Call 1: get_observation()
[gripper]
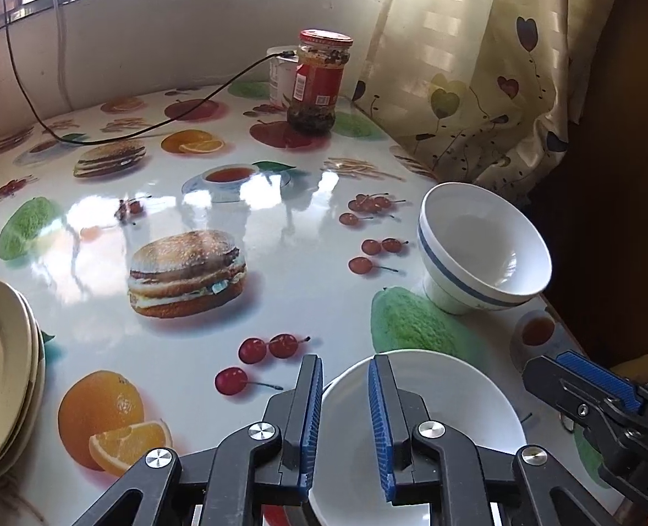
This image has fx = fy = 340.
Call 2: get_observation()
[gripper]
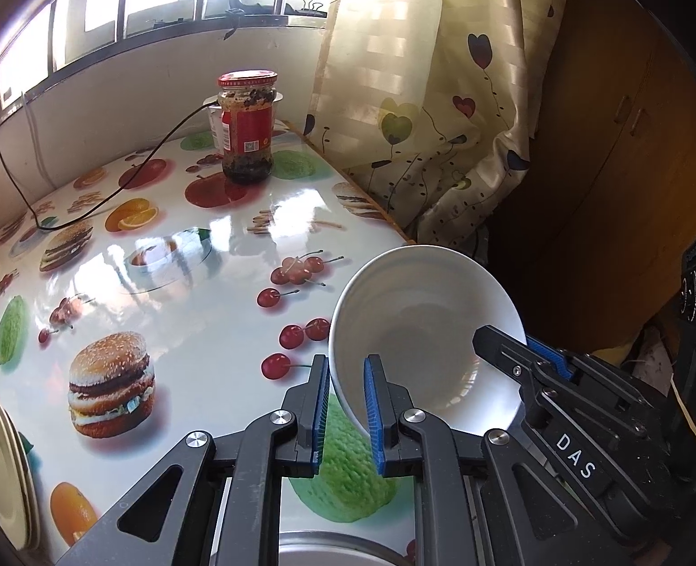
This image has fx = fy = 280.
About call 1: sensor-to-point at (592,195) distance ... 71.2 cm.
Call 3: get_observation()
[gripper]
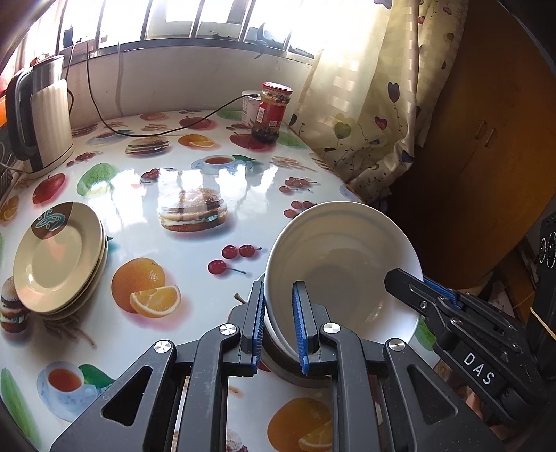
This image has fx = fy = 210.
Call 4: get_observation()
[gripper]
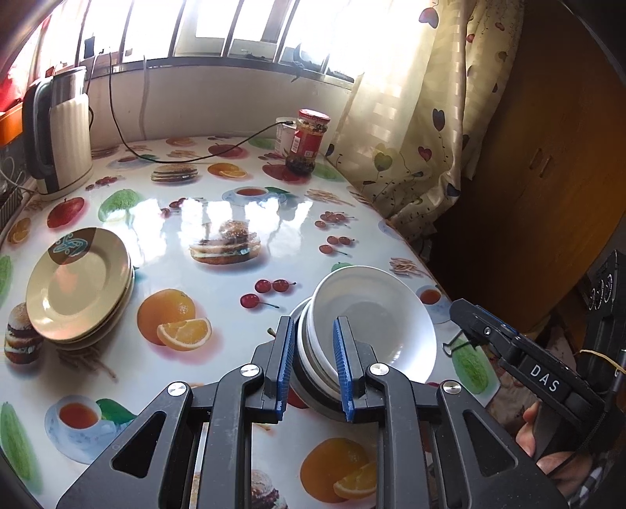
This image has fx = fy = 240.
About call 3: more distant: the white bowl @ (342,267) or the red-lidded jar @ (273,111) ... The red-lidded jar.
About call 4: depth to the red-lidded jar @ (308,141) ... 44.3 cm.
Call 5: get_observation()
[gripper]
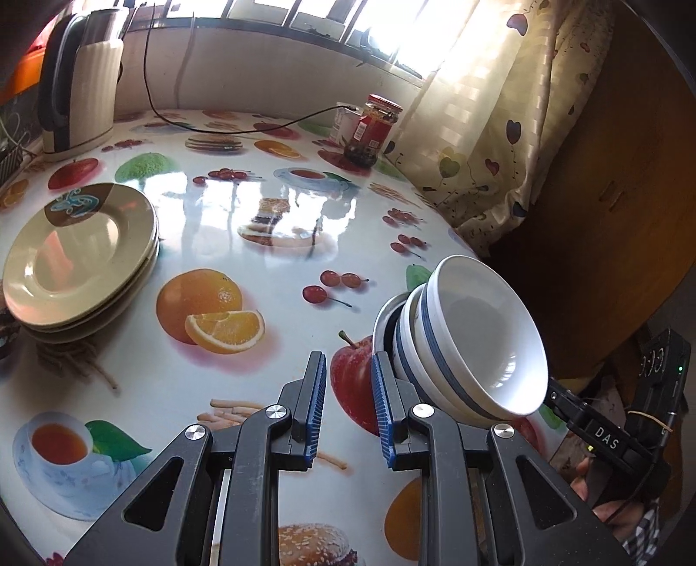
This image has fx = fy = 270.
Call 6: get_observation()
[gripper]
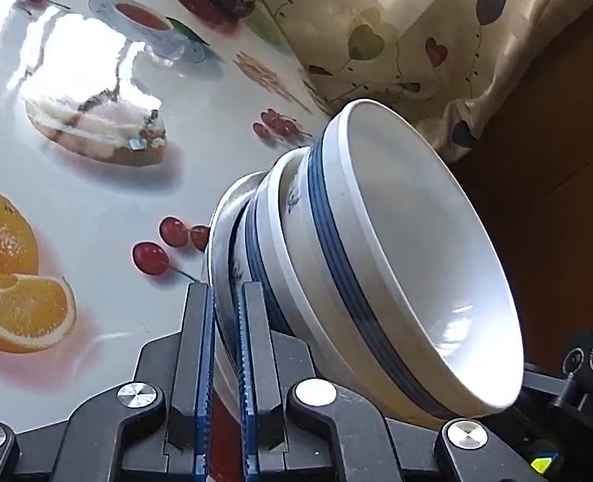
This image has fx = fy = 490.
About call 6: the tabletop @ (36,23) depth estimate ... 24.3 cm.
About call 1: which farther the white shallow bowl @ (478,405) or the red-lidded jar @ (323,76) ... The red-lidded jar.
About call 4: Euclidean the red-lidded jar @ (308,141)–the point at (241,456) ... 49.6 cm.
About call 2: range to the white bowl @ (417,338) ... 16.0 cm.
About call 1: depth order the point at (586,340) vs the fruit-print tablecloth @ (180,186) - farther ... The point at (586,340).
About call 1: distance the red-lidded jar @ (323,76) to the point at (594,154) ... 80.4 cm.
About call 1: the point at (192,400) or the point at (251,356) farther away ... The point at (251,356).
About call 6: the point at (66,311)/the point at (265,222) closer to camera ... The point at (265,222).
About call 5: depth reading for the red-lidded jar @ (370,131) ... 40.8 cm.
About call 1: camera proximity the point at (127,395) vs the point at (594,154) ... The point at (127,395).
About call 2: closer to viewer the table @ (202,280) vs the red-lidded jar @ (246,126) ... The table.
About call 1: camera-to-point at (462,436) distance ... 7.1 cm.
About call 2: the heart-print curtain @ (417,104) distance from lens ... 34.2 cm.
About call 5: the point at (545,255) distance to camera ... 80.6 cm.
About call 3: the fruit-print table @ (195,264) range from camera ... 22.5 cm.
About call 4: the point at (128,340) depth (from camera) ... 17.3 cm.
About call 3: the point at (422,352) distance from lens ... 21.2 cm.
